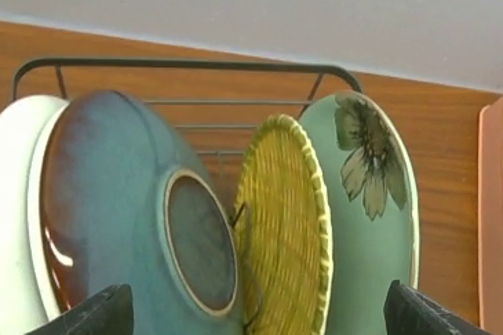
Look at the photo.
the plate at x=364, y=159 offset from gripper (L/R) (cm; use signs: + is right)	6.6
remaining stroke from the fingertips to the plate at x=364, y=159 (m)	0.177
